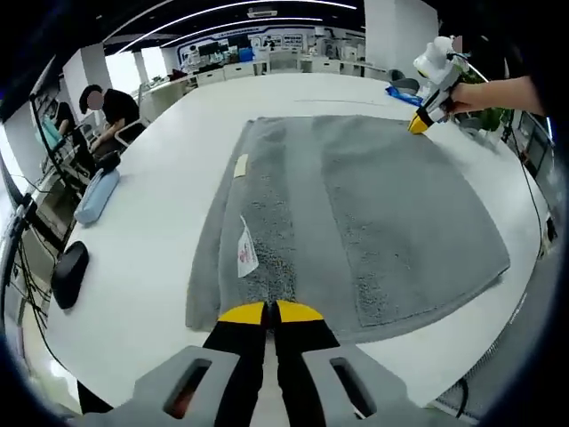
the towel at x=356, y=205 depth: 16.1 centimeters
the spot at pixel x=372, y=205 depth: 16.0 centimeters
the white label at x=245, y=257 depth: 13.4 centimeters
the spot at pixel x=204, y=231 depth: 16.5 centimeters
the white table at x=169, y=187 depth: 22.0 centimeters
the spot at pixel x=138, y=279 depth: 13.8 centimeters
